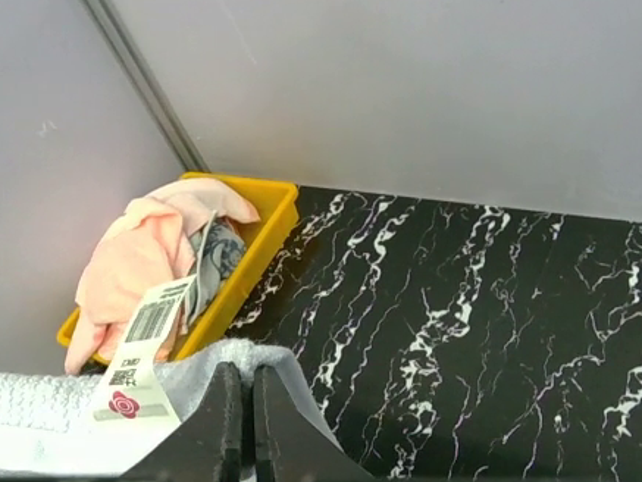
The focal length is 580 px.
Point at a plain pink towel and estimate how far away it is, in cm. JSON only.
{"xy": [143, 252], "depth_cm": 79.9}
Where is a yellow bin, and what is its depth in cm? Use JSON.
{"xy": [271, 196], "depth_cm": 90.8}
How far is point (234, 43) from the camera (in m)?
0.784
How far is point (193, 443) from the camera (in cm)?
9.1
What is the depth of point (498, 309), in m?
0.687
